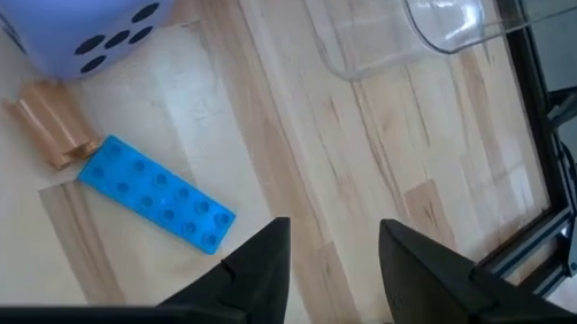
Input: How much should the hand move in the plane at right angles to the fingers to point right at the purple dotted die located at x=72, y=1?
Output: 10.9 cm left, then 6.7 cm up.
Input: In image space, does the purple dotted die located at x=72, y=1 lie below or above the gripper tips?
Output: Above.
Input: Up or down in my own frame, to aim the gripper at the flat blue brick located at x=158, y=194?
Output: Down.
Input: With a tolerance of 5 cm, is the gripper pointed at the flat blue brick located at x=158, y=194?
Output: No.
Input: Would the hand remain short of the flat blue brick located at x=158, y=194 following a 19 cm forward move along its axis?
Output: No.
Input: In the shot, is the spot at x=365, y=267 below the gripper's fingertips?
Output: Yes.
